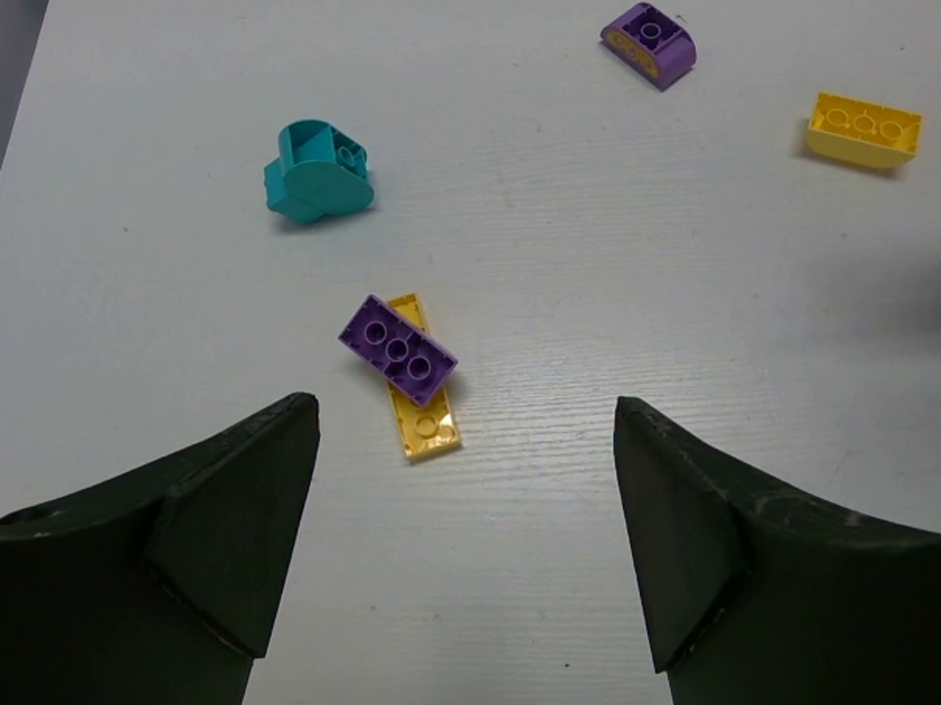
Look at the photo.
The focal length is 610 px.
Prompt: From the camera's view, is it untrue that the rounded purple brick at 649,39 is not to the left of the yellow brick at 865,129? Format: JSON
Response: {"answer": "yes"}

Prompt: Coming at the yellow brick at 865,129 from the side nearest the gripper: is that from the right or left in the image? Format: JSON
Response: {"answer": "left"}

